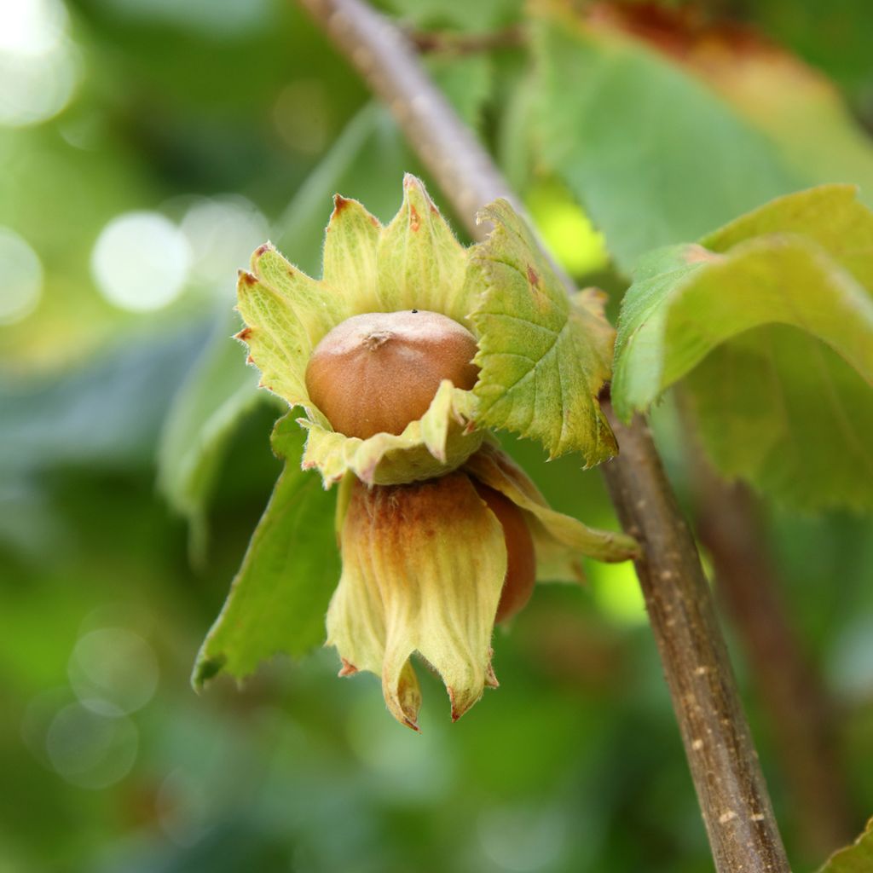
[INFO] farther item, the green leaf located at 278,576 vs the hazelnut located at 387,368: The green leaf
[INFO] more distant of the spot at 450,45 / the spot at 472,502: The spot at 450,45
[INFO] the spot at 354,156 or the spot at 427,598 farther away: The spot at 354,156
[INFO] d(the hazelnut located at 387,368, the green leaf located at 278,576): 38 millimetres
